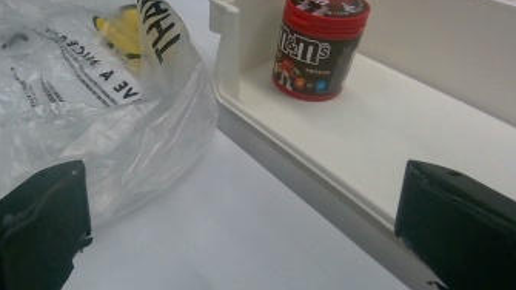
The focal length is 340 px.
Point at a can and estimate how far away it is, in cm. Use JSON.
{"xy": [319, 42], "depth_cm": 24.9}
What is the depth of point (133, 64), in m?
0.305
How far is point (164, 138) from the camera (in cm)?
18.2
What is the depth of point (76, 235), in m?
0.078
